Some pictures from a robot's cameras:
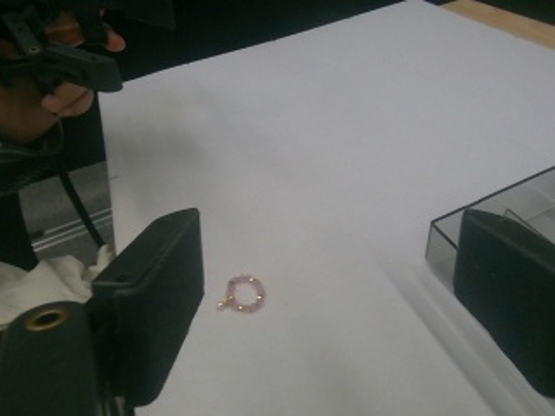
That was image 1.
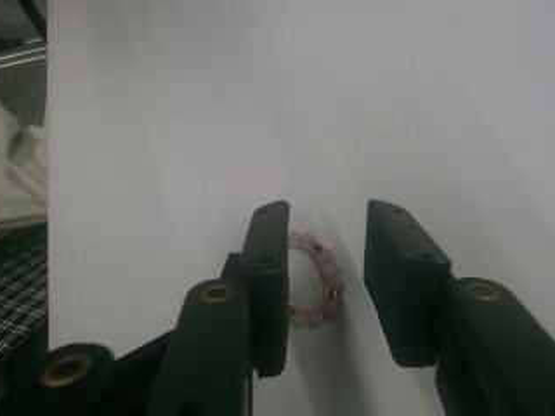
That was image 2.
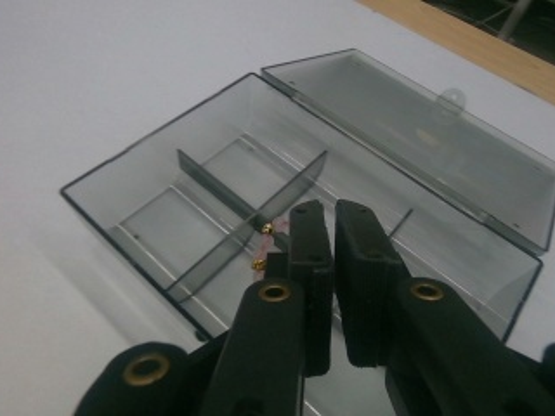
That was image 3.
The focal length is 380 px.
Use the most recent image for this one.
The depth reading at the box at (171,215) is 21.3 centimeters.
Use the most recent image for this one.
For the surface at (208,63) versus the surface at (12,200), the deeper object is the surface at (208,63).
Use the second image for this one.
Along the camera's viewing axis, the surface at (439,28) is 15.8 centimeters out.
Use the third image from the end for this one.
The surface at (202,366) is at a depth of 21.6 centimeters.
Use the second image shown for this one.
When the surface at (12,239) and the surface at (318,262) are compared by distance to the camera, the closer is the surface at (318,262).
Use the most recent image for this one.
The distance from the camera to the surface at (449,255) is 19.4 centimeters.
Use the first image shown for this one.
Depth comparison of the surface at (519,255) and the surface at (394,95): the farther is the surface at (394,95).
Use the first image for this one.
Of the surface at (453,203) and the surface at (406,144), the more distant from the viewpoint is the surface at (406,144).
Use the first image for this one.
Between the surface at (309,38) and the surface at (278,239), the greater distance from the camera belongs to the surface at (309,38).
